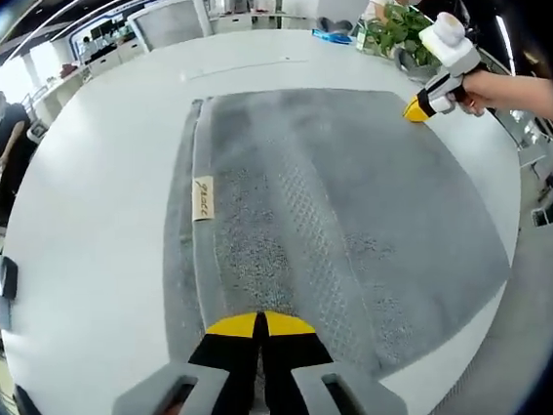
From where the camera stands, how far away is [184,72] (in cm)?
34.5

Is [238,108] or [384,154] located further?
[238,108]

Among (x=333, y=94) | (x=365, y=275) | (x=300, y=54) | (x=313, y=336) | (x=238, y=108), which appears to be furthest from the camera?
(x=300, y=54)

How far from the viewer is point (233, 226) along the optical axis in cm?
14.3

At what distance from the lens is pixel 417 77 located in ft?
1.403

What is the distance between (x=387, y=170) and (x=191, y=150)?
196 millimetres

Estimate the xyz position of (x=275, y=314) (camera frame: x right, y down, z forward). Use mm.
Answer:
(0, 55, 96)

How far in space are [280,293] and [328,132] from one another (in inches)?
6.32

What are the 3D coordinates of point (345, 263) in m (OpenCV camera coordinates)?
(0.047, 0.037, 0.130)

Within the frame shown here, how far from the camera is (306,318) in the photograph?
11.0 cm

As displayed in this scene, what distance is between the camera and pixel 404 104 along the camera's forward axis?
28.4cm

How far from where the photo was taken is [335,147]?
7.38 inches

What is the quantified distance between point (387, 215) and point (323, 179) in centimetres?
6.3

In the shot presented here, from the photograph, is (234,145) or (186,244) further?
(234,145)

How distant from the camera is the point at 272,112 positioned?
0.703ft

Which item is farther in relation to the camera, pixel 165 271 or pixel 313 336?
pixel 165 271

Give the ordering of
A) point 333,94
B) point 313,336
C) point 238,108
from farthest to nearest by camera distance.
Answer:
point 333,94 > point 238,108 > point 313,336

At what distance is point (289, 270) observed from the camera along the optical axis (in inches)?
4.97

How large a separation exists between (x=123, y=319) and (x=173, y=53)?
2.510 ft

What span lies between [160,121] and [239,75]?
175 millimetres

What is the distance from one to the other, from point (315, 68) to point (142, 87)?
371 mm

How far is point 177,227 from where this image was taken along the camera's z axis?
0.147 metres

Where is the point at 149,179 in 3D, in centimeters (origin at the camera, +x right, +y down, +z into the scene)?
(-12.4, -2.9, 17.5)
